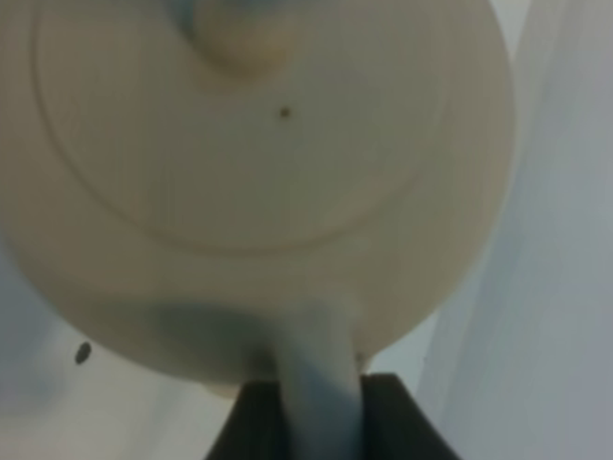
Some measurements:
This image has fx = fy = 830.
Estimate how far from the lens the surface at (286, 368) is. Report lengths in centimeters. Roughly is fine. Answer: 10 cm
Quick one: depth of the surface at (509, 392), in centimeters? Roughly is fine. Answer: 48 cm
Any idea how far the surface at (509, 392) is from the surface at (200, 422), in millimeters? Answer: 224 mm
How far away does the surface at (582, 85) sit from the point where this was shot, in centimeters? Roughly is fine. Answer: 45 cm
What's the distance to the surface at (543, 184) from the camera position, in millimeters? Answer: 468 mm
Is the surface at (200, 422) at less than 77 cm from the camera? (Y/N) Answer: Y
